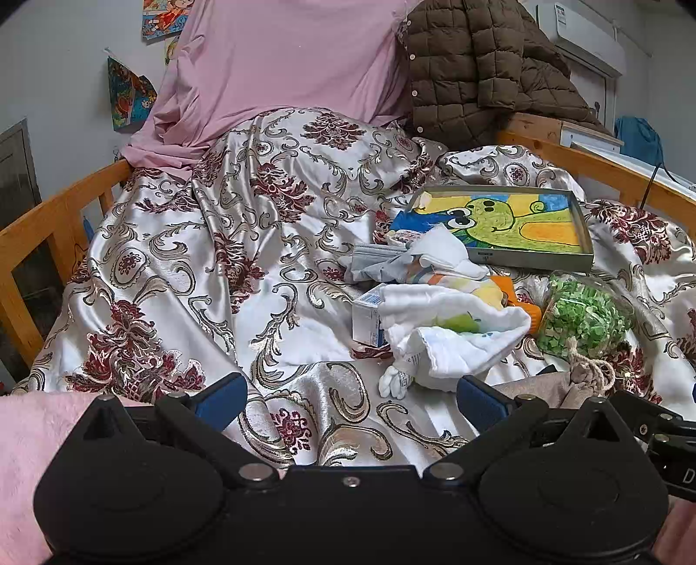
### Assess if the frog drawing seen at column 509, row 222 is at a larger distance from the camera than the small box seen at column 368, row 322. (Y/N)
Y.

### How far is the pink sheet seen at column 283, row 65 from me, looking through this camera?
36.1 in.

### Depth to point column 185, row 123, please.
29.3 in.

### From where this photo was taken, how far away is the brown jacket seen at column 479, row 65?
29.9 in.

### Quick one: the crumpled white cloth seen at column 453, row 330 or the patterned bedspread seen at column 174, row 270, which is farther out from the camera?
The patterned bedspread.

